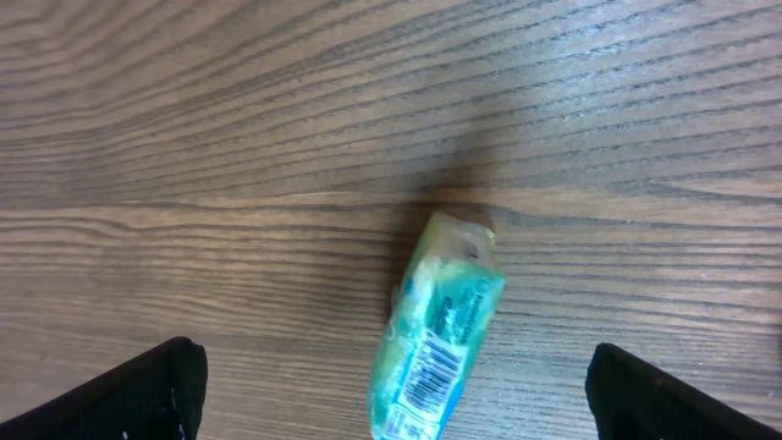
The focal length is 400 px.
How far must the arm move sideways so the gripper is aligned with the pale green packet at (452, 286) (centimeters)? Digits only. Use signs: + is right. 2
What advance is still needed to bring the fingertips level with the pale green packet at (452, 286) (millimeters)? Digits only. 28
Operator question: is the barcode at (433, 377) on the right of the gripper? Yes.
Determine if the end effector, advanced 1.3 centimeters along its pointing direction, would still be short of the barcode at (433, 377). Yes.
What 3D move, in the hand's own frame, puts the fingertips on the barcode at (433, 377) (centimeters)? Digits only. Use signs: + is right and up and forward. [1, -3, 2]
